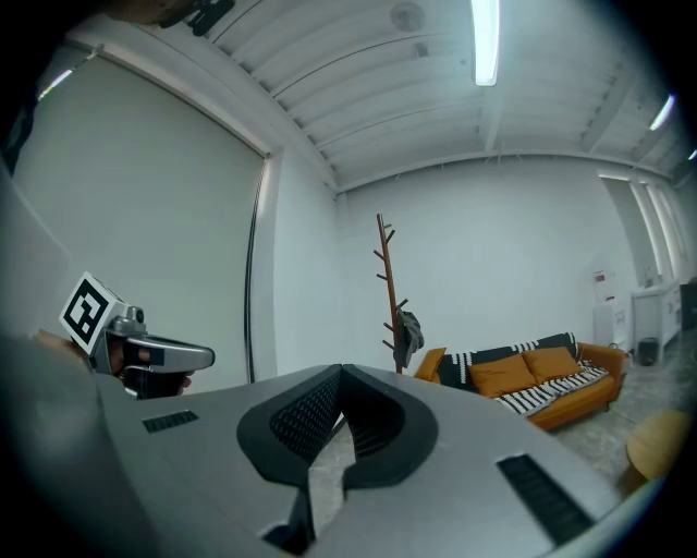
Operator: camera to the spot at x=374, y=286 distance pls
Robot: roughly 1730 mm
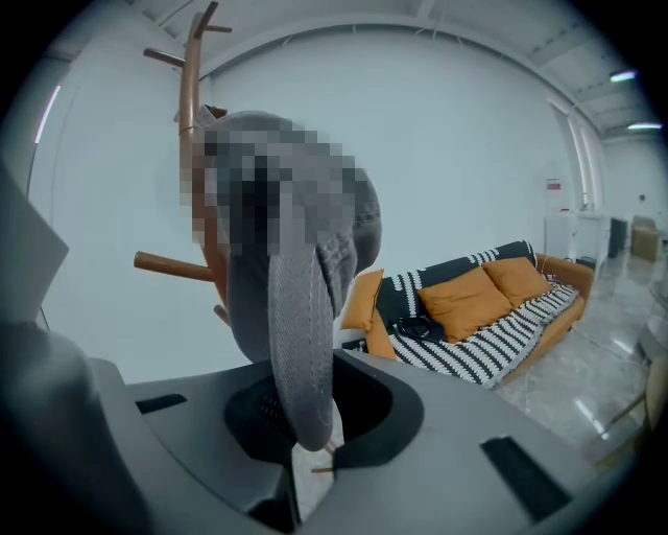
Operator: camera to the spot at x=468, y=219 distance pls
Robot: roughly 842 mm
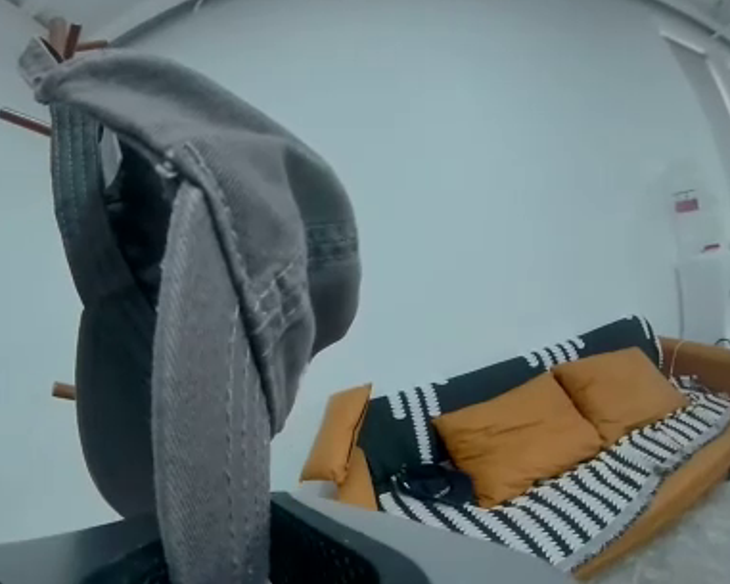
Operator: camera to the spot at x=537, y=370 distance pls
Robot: roughly 1118 mm
